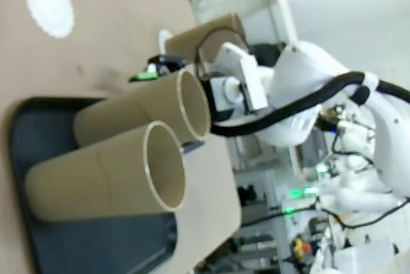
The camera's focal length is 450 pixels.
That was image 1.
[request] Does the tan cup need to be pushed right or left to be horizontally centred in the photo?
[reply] right
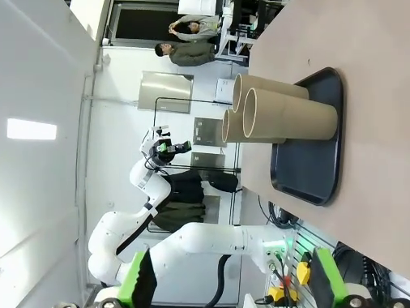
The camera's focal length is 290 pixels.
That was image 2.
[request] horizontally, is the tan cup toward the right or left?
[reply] right
